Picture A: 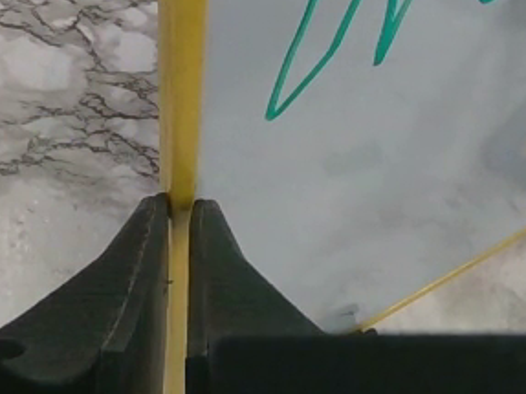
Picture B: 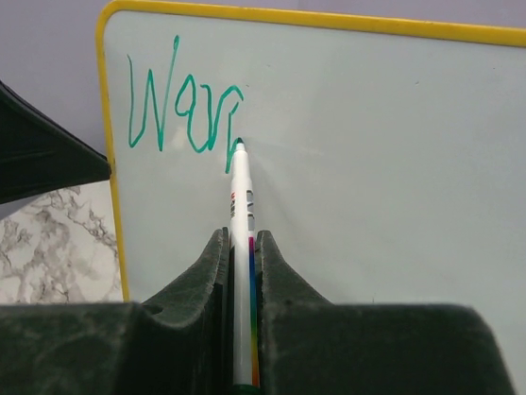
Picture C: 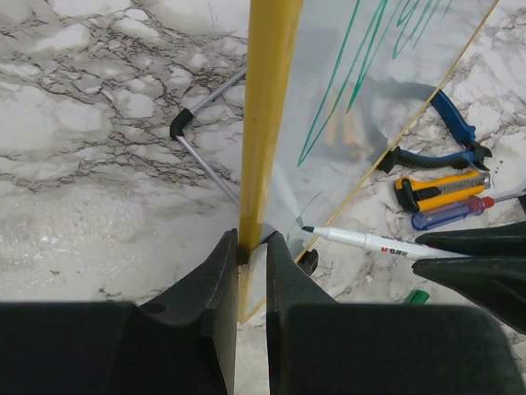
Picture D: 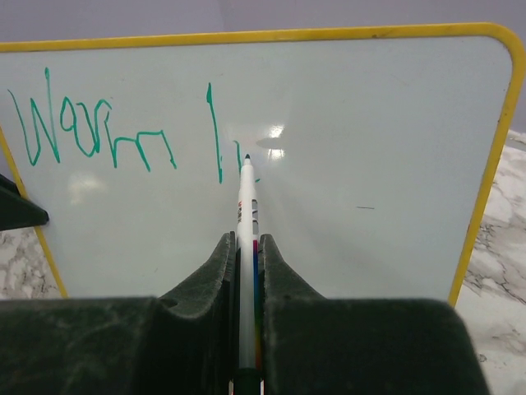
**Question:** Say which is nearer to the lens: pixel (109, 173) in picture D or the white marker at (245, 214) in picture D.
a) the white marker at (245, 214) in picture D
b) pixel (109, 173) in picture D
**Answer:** a) the white marker at (245, 214) in picture D

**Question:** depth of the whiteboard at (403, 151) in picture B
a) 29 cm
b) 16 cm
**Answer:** b) 16 cm

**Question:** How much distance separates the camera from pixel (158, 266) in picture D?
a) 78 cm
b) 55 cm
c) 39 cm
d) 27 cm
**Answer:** d) 27 cm

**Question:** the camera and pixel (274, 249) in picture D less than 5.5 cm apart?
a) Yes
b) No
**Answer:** b) No

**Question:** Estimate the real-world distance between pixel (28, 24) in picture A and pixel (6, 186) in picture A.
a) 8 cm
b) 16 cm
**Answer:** a) 8 cm

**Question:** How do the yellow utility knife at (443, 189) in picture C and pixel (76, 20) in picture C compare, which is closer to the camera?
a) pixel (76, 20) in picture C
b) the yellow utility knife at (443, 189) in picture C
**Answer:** a) pixel (76, 20) in picture C

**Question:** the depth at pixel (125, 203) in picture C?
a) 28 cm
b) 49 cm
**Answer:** a) 28 cm

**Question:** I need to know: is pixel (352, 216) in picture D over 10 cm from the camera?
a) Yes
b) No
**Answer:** a) Yes

